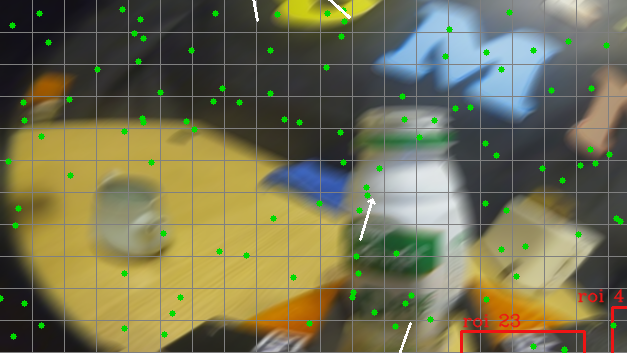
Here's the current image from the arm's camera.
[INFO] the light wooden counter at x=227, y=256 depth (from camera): 235 mm.
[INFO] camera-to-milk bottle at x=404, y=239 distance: 91 mm.
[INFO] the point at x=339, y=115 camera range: 593 mm.
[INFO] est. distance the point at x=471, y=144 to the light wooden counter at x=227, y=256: 498 mm.
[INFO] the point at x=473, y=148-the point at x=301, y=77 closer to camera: The point at x=473, y=148.
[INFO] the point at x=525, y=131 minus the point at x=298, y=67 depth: -179 mm.
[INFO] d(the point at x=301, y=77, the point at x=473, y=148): 427 mm.
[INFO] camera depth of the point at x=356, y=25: 532 mm.
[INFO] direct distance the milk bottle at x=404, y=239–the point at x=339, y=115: 533 mm.
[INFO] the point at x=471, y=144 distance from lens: 487 mm.
